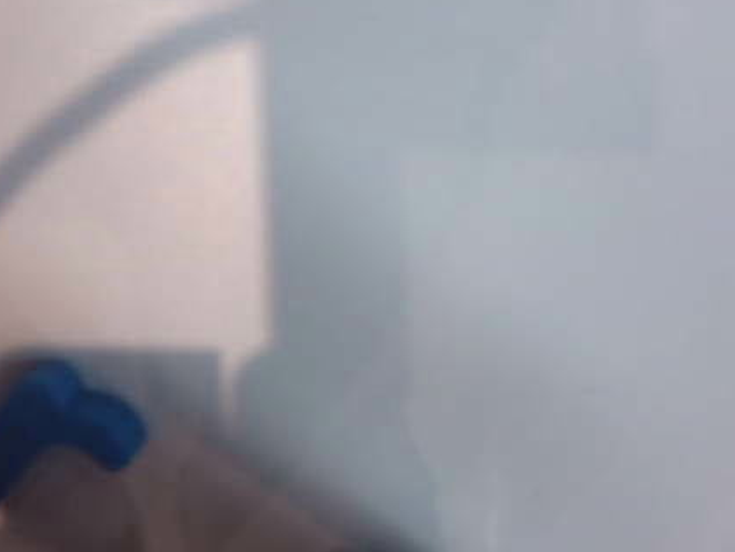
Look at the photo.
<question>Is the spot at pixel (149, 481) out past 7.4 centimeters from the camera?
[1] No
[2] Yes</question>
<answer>[2] Yes</answer>
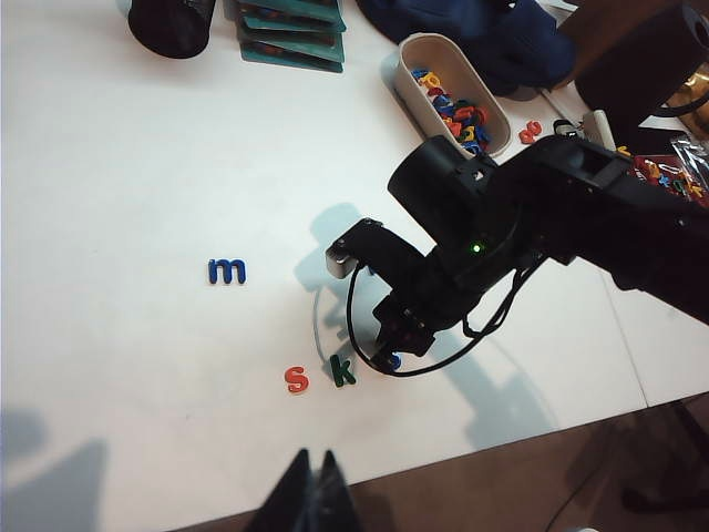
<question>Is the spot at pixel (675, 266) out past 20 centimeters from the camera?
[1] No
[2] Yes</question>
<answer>[2] Yes</answer>
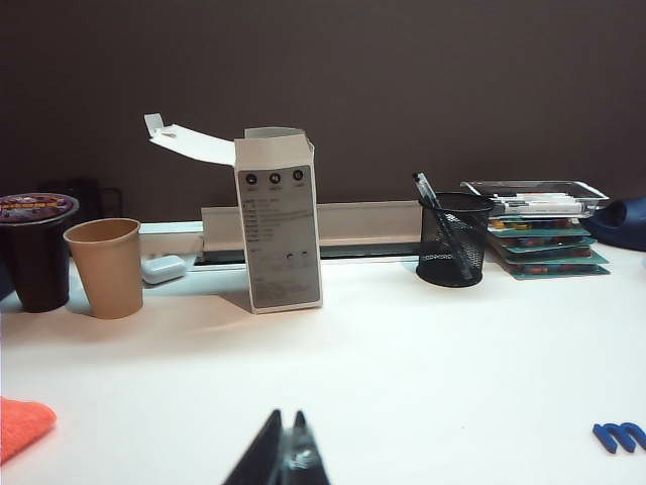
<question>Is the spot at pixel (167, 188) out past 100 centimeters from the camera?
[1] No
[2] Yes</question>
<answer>[1] No</answer>
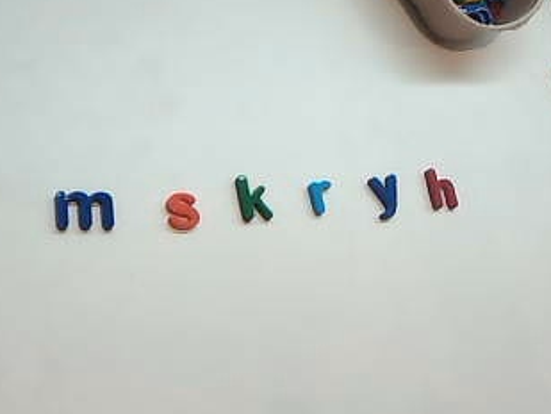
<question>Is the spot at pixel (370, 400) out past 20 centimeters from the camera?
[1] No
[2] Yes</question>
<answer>[2] Yes</answer>
